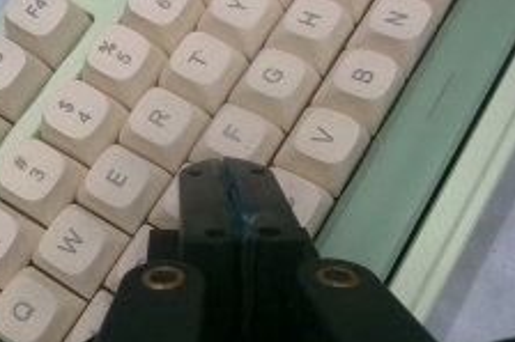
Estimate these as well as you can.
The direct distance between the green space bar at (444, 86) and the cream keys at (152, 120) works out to 7 centimeters.
